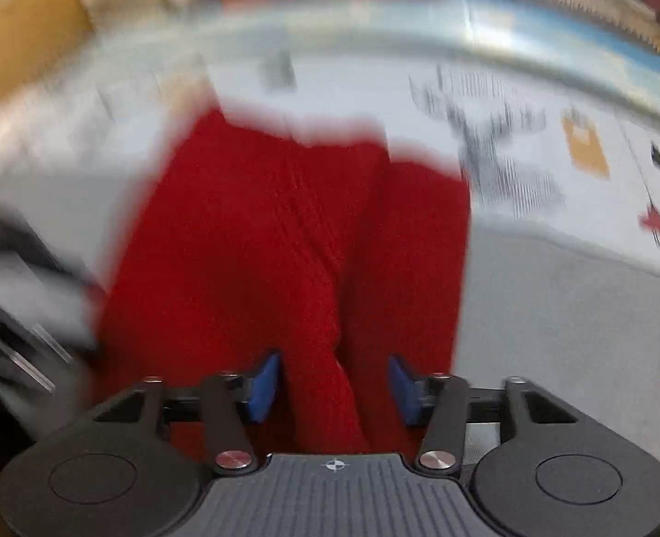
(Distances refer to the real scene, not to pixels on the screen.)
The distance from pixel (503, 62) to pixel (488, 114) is 178mm.
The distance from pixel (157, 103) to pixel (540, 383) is 613mm.
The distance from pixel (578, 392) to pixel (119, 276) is 319mm.
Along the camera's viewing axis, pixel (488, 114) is 368mm out.
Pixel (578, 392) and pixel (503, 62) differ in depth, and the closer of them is pixel (578, 392).
